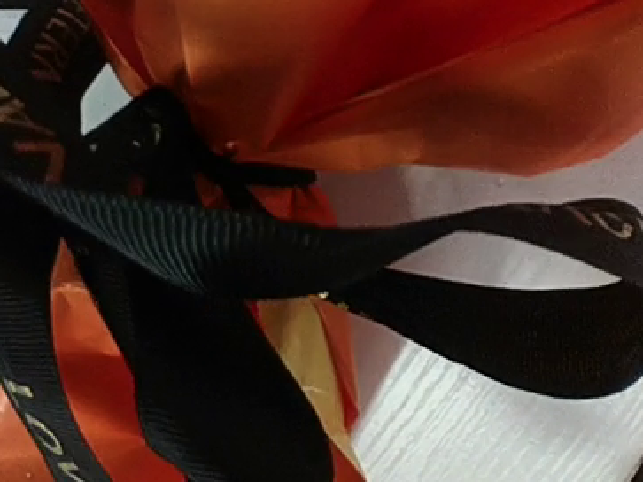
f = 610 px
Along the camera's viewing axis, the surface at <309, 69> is 3.6 inches out.
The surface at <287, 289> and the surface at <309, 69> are 1.4 inches apart.
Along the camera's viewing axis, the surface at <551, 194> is 6.2 inches out.
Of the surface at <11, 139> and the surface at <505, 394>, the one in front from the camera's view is the surface at <11, 139>.
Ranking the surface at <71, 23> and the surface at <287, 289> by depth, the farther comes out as the surface at <71, 23>.
